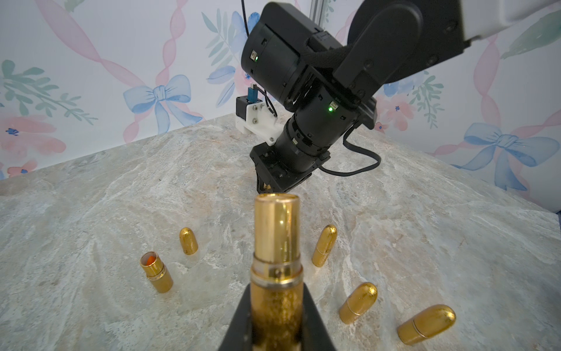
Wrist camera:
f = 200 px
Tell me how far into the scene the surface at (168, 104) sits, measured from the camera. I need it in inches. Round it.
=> 19 in
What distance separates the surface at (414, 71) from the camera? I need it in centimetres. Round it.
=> 14 cm
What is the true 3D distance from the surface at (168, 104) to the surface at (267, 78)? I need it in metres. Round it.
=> 0.39 m
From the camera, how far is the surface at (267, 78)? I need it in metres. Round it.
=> 0.19 m
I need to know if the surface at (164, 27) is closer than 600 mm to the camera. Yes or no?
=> yes
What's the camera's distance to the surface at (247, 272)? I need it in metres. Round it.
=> 0.26 m
